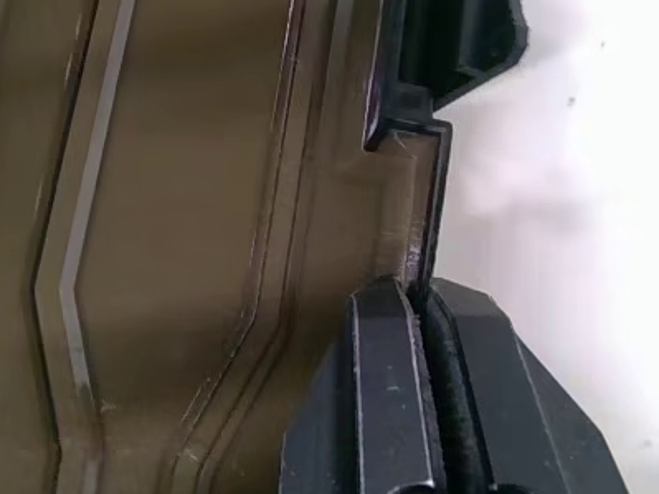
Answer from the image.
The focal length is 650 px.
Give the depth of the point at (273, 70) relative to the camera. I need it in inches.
4.3 inches.
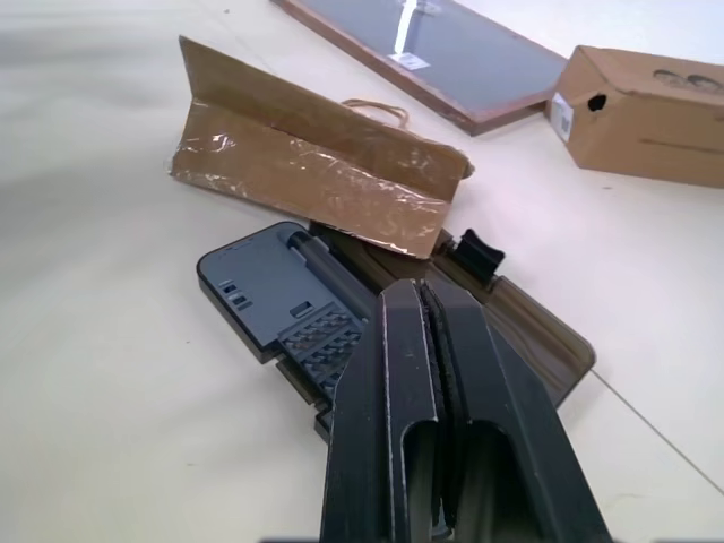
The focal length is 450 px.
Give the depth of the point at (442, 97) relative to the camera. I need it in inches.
18.9 inches.
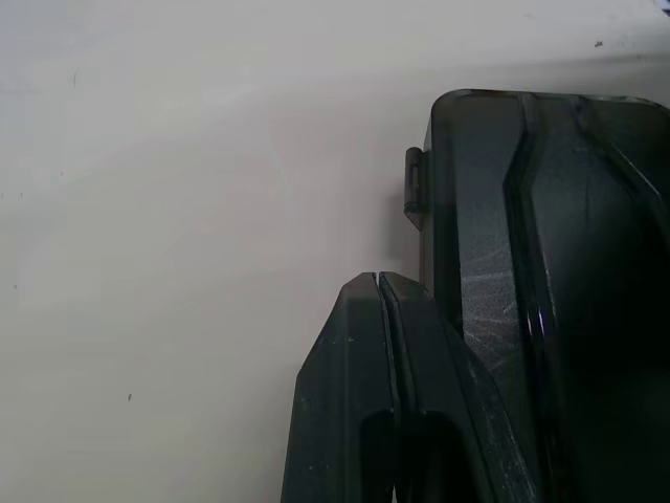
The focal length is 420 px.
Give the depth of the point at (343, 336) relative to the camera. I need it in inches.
2.6 inches.
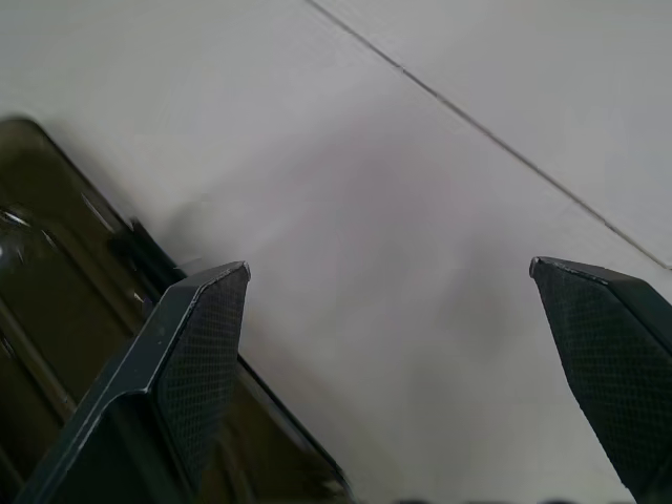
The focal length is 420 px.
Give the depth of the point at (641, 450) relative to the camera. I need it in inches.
2.6 inches.
